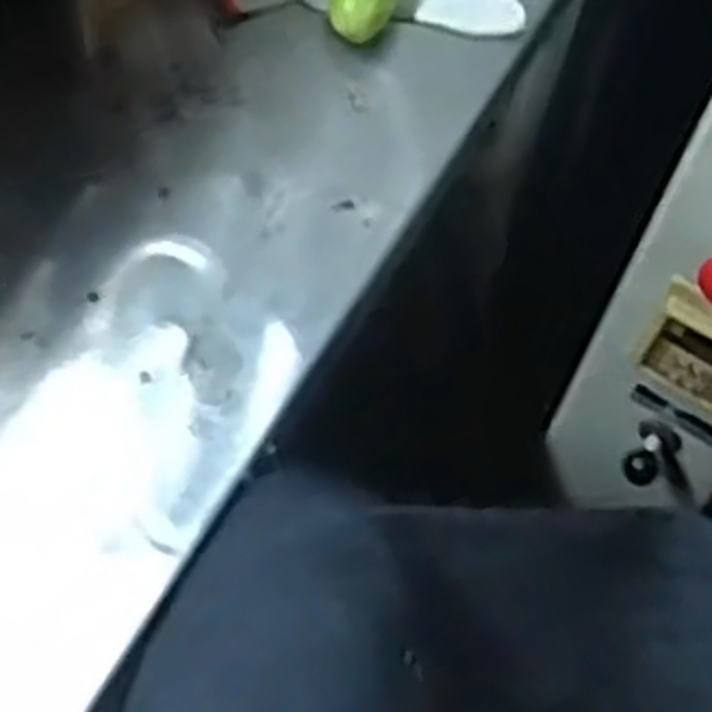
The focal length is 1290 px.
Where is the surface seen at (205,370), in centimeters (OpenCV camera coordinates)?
(-6.7, 0.6, 57.6)

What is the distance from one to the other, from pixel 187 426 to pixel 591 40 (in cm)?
50.3

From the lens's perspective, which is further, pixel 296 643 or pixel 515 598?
pixel 515 598

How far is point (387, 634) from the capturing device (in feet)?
1.671

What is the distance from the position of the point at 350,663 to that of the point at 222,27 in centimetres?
33.5

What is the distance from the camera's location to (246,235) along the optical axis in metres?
0.603

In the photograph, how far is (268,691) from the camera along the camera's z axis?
1.570 ft

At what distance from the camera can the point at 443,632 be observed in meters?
0.524

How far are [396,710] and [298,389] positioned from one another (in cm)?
14.4

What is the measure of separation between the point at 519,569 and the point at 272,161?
0.728ft

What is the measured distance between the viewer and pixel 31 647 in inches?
20.61

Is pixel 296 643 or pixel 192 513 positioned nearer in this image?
pixel 296 643

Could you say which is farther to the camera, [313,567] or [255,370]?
[255,370]

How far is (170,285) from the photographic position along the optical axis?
1.932 ft

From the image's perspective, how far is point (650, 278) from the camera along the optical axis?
25.17 inches

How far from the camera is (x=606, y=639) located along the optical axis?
574 millimetres

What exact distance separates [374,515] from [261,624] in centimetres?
6.5

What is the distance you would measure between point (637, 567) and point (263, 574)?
0.556ft

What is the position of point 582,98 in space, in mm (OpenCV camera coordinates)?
(167, -189, 947)

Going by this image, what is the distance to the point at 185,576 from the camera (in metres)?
0.532

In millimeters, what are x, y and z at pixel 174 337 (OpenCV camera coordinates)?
(-82, -8, 579)
